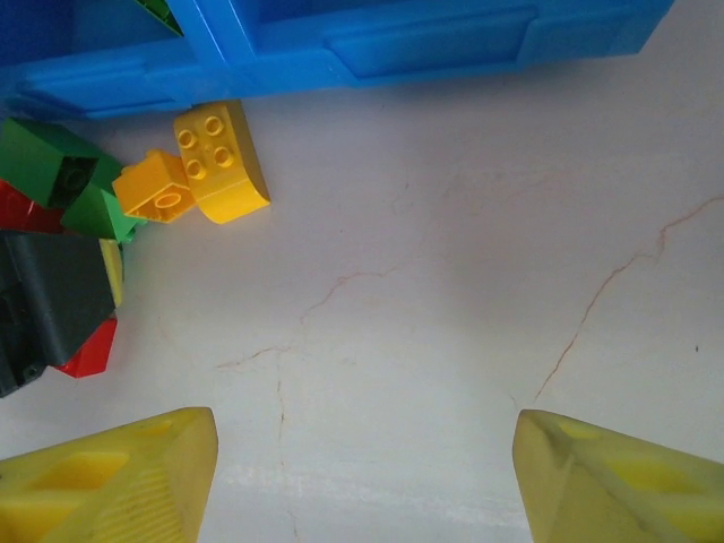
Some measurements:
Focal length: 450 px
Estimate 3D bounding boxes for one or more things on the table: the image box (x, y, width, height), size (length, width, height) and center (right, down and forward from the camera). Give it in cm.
- yellow toy block: [113, 149, 82, 74]; [3.4, 2.2, 3.2]; [-10.0, -4.2, 22.6] cm
- yellow toy block: [174, 101, 95, 123]; [5.5, 3.4, 2.3]; [-6.9, -5.5, 22.3] cm

